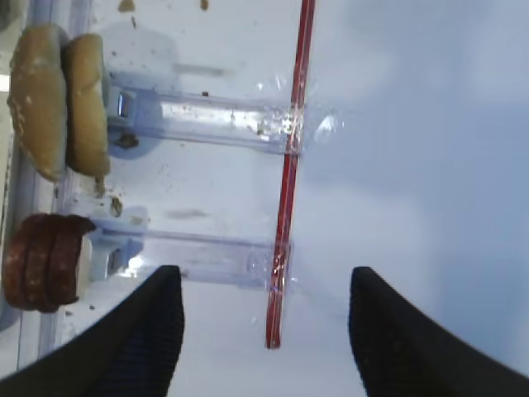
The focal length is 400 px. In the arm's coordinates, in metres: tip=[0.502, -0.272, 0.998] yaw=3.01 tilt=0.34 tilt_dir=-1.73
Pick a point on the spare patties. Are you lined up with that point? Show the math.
Spare patties: pixel (40, 260)
Going straight down, the gripper lands at: (261, 219)
Offset right in the picture ~ -0.132 m
Offset up in the picture ~ -0.017 m
Picture right, in the arm's axes = (cos(yaw), sin(yaw)) = (cos(3.01), sin(3.01)) = (-0.991, 0.131)
Picture up, in the arm's axes = (-sin(yaw), cos(yaw)) = (-0.131, -0.991)
Move = offset right * picture right + offset up * picture up = -0.132 * (-0.991, 0.131) + (-0.017) * (-0.131, -0.991) = (0.133, 0.000) m
New position = tip + move = (0.502, -0.272) + (0.133, 0.000) = (0.635, -0.272) m
Length of the move = sqrt(0.133**2 + 0.000**2) = 0.133 m
Lined up (within 0.02 m)? 0.133 >= 0.02, so no
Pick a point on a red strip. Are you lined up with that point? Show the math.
Red strip: pixel (287, 189)
Going straight down, the gripper lands at: (261, 219)
Offset right in the picture ~ 0.019 m
Offset up in the picture ~ 0.023 m
Picture right, in the arm's axes = (cos(yaw), sin(yaw)) = (cos(3.01), sin(3.01)) = (-0.991, 0.131)
Picture up, in the arm's axes = (-sin(yaw), cos(yaw)) = (-0.131, -0.991)
Move = offset right * picture right + offset up * picture up = 0.019 * (-0.991, 0.131) + 0.023 * (-0.131, -0.991) = (-0.022, -0.020) m
New position = tip + move = (0.502, -0.272) + (-0.022, -0.020) = (0.480, -0.292) m
Length of the move = sqrt((-0.022)**2 + (-0.020)**2) = 0.030 m
Lined up (within 0.02 m)? 0.030 >= 0.02, so no
